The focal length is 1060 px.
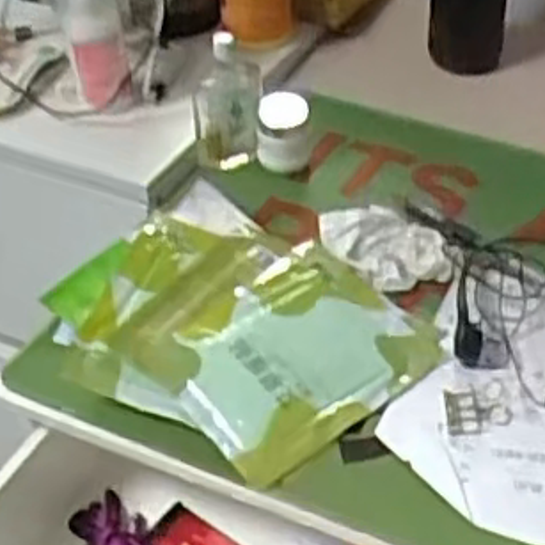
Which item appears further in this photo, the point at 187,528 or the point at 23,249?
the point at 23,249

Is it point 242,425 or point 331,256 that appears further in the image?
point 331,256

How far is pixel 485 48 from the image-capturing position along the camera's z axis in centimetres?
103.7

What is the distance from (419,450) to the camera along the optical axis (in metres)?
0.634

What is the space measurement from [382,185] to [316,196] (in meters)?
0.052

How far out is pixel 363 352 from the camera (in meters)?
0.684

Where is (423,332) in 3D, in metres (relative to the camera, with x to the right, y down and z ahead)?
(0.101, 0.040, 0.704)

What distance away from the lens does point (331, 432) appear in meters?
0.644

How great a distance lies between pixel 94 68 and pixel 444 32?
1.157 feet

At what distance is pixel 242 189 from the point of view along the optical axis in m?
0.838

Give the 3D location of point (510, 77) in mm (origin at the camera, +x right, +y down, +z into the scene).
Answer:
(223, -183, 990)

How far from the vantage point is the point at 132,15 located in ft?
3.013

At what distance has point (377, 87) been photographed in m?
1.006

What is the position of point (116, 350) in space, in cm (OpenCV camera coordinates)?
(-9.6, 4.9, 66.2)

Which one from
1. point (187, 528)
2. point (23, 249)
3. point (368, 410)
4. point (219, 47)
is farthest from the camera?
point (23, 249)

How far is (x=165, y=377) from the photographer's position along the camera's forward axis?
0.656 metres

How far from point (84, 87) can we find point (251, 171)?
157mm

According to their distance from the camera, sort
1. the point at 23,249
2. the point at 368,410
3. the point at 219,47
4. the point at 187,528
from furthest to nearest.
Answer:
the point at 23,249 → the point at 219,47 → the point at 187,528 → the point at 368,410

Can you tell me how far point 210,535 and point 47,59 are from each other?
0.467 metres

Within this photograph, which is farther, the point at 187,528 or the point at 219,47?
the point at 219,47

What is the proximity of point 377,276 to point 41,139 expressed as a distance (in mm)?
311

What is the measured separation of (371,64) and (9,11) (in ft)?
1.191

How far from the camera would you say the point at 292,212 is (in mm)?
811
